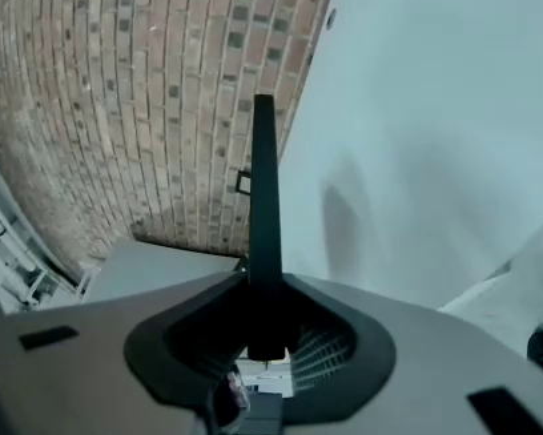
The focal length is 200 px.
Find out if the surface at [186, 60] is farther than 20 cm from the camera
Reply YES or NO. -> YES
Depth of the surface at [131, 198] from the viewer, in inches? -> 33.9
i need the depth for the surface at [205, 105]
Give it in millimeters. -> 565
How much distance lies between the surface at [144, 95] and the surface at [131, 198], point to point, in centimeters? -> 53.6
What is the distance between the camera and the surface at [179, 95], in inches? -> 20.9
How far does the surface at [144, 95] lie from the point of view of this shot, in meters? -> 0.516
